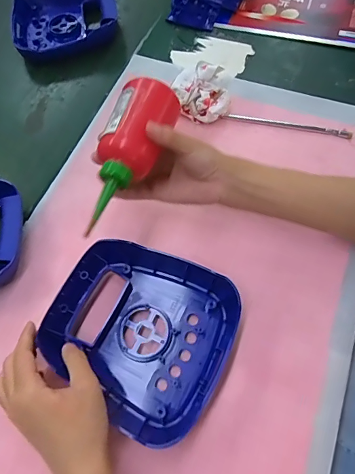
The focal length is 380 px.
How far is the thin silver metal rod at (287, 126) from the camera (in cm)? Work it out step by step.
Opposite edges: (223, 114), (352, 136)
True span ≈ 18.1 cm
Apparent span = √((352 - 223)² + (136 - 114)²) = 131 px
Distance from the camera = focal length × true span / apparent span = 380 × 18.1 / 131 = 52.5 cm
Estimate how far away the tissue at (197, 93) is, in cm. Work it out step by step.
Opposite edges: (189, 66), (212, 123)
True span ≈ 8.5 cm
Apparent span = √((212 - 189)² + (123 - 66)²) = 61 px
Distance from the camera = focal length × true span / apparent span = 380 × 8.5 / 61 = 53.0 cm
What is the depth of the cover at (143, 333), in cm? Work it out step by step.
Opposite edges: (62, 286), (221, 381)
True span ≈ 19.2 cm
Apparent span = √((221 - 62)² + (381 - 286)²) = 185 px
Distance from the camera = focal length × true span / apparent span = 380 × 19.2 / 185 = 39.4 cm
